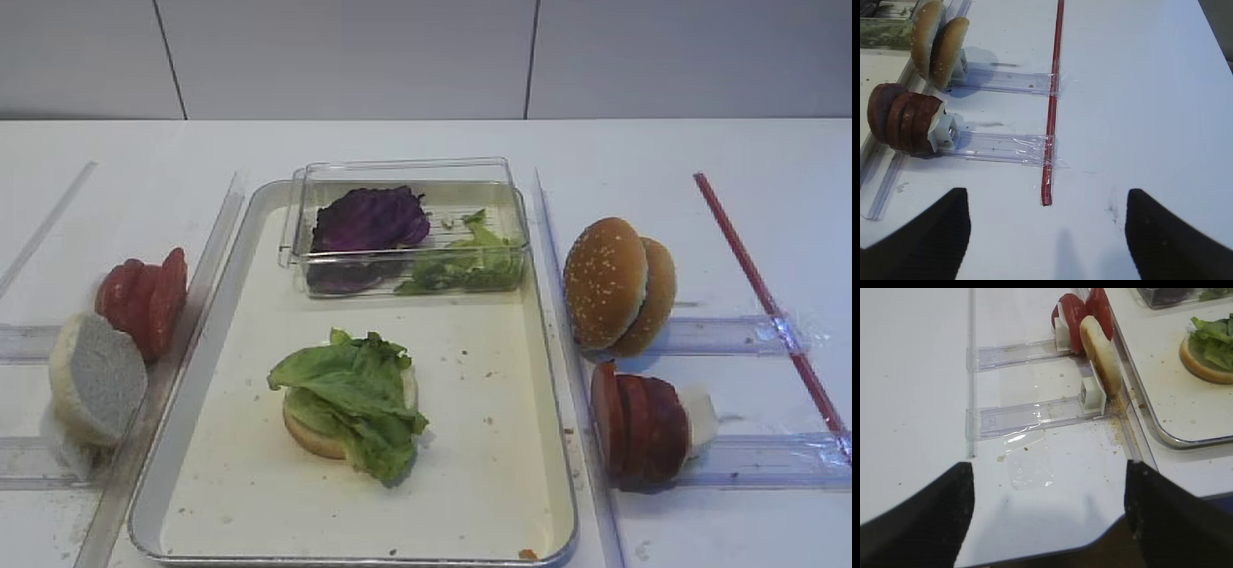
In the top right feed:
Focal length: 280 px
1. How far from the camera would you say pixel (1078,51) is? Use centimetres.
45 centimetres
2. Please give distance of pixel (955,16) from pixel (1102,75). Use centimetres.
27 centimetres
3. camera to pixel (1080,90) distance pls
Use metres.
0.40 metres
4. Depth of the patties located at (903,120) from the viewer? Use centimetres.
28 centimetres
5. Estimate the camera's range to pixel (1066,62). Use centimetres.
43 centimetres
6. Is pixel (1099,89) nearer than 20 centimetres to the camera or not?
no
